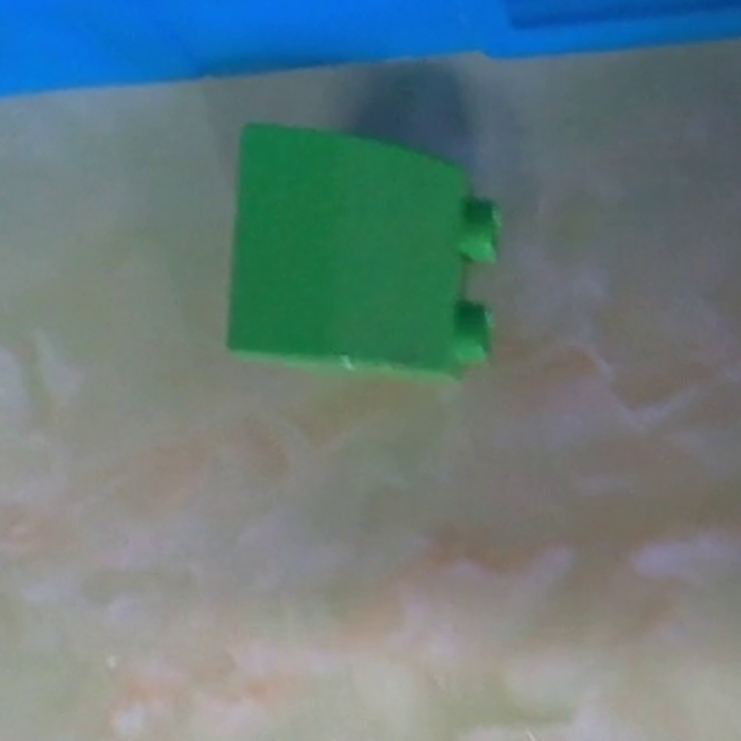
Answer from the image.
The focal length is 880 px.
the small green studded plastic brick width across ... 3.1 centimetres
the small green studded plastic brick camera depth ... 12.3 centimetres
